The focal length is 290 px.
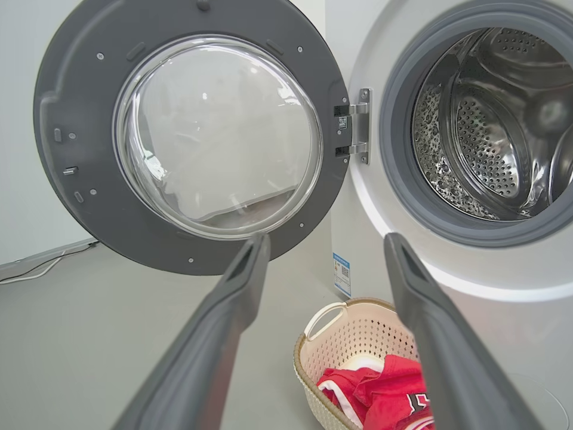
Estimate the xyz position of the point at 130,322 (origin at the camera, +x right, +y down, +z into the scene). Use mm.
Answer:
(-406, 279, 789)

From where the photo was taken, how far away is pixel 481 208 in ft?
2.295

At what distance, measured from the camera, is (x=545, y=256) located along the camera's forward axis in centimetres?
34.1

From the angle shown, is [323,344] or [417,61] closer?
[417,61]

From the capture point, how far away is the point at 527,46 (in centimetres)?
54.4

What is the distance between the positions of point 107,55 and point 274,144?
215 mm

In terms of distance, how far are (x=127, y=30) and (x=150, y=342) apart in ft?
2.101

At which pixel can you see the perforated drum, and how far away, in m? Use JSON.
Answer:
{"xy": [494, 132], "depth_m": 0.674}

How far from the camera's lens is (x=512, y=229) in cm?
36.5

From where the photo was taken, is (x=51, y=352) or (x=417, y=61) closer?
(x=417, y=61)

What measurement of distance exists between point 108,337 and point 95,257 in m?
0.493

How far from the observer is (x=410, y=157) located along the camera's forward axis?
537 mm

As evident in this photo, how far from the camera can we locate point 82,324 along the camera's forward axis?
0.797m

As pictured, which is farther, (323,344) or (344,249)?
(344,249)

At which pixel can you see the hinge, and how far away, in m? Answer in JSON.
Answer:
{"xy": [359, 125], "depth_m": 0.543}

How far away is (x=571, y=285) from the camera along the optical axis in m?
0.317

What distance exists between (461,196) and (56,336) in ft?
3.553

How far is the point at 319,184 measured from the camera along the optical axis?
0.530 m

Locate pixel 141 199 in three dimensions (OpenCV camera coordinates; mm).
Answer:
(-197, -21, 426)
